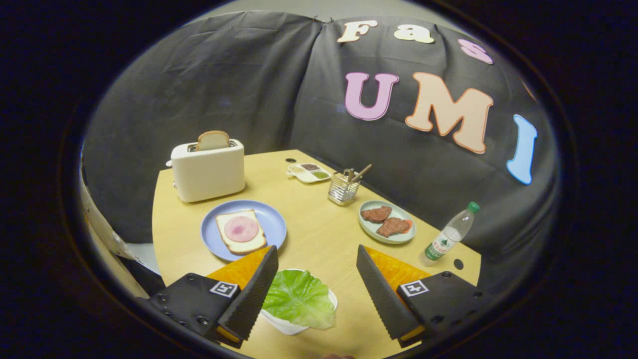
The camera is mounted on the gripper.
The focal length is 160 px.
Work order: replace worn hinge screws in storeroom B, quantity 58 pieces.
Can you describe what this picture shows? A two-jawed gripper reaches over a light wooden table set with food, plates, a toaster and a bottle, with dark cloth and colourful letters behind.
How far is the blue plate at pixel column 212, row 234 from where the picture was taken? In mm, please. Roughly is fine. That's 299 millimetres.
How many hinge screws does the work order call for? 58 pieces
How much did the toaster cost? The photo can't tell me that.
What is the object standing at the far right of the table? A clear bottle with a green cap
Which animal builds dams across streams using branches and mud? The beaver
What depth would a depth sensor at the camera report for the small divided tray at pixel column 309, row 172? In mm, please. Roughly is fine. I'd estimate 696 millimetres.
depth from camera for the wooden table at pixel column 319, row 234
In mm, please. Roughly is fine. 418 millimetres or so.
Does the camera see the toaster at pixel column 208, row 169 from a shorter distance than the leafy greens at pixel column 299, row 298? No.
